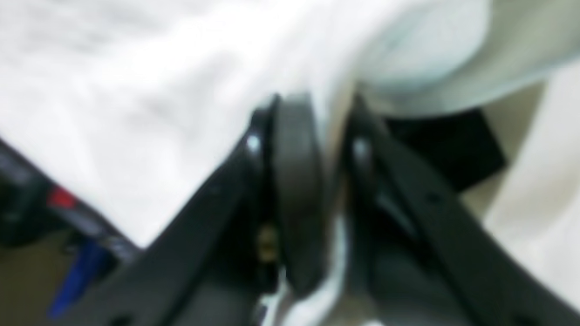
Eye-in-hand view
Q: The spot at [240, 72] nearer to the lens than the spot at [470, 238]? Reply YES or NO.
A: NO
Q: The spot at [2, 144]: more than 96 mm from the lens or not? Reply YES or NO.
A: YES
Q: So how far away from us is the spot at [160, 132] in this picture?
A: 197 mm, roughly.
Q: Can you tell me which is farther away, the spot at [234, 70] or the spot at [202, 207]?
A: The spot at [234, 70] lies farther out.
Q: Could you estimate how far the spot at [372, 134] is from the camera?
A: Around 99 mm.
